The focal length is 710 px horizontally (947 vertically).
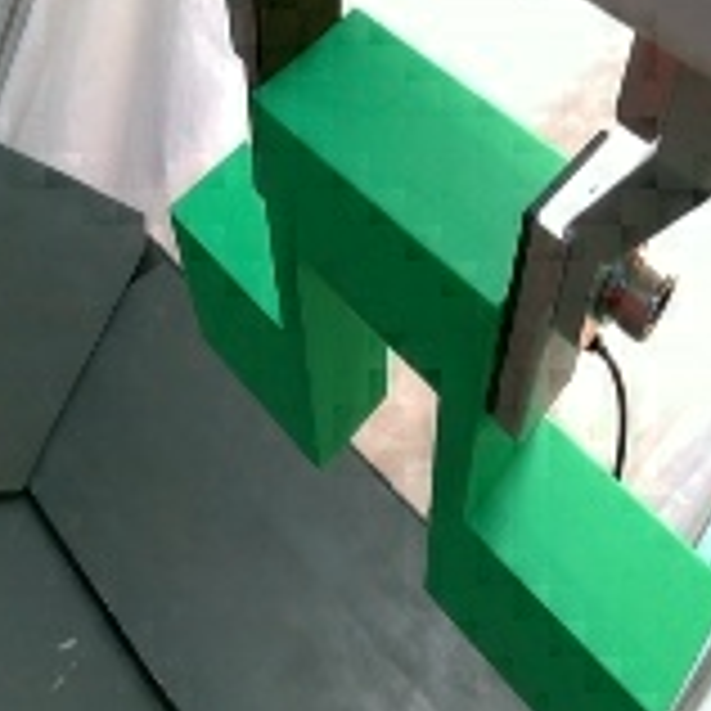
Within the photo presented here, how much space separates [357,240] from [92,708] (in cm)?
37.5

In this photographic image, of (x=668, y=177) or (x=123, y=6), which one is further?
(x=123, y=6)

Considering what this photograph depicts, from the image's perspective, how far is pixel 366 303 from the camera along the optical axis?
13.5 cm

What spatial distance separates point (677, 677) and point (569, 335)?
6.5 cm

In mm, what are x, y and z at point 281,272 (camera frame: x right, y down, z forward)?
(-17, -14, 159)

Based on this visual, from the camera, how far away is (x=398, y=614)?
1.596ft

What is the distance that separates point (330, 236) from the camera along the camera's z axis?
0.441 feet

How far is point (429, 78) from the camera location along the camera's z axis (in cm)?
13.5

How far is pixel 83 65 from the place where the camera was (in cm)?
86.6

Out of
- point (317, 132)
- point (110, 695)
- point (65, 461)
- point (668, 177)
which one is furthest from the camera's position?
point (65, 461)

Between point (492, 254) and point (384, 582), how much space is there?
0.407 m

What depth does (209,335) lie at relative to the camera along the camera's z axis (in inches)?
8.40

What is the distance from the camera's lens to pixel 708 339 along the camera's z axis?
0.535 metres

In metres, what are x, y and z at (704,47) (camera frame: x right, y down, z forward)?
(0.030, -0.020, 0.062)

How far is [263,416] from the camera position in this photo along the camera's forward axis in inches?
22.43

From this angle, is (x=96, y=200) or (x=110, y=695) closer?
(x=110, y=695)

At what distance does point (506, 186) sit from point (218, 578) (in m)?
0.421

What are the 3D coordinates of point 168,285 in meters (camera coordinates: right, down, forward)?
(-0.170, -0.047, 0.647)

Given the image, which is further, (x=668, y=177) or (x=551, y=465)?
(x=551, y=465)

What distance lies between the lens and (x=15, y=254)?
0.544m

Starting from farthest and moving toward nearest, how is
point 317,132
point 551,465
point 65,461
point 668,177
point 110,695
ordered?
1. point 65,461
2. point 110,695
3. point 551,465
4. point 317,132
5. point 668,177

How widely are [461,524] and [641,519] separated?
0.038 metres

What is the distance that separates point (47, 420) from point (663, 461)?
18.98 inches
